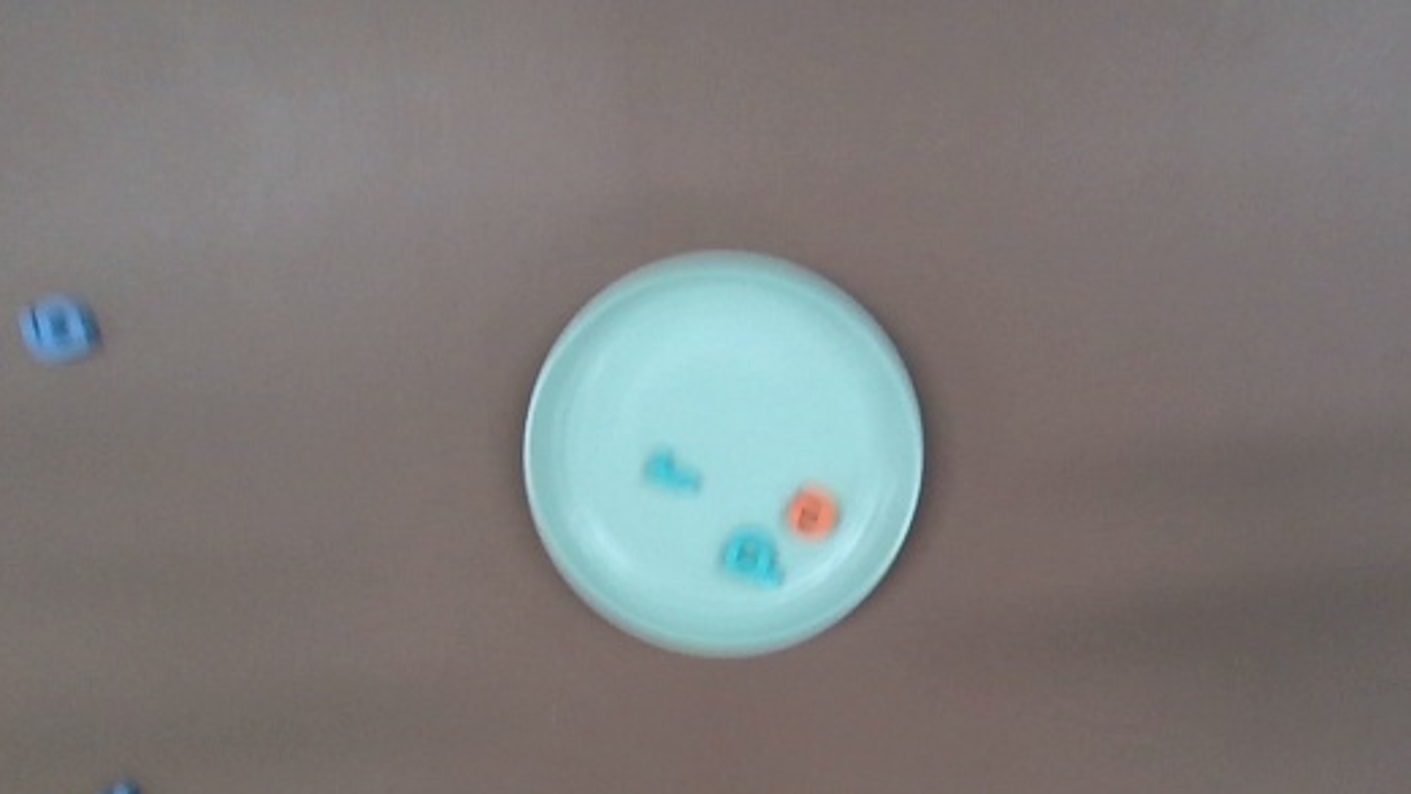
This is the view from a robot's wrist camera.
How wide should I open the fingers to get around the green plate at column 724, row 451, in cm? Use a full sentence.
The green plate at column 724, row 451 has a width of 19.9 cm.

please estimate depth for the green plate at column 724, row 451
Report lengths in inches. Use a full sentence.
The camera is separated from the green plate at column 724, row 451 by 21.4 in.

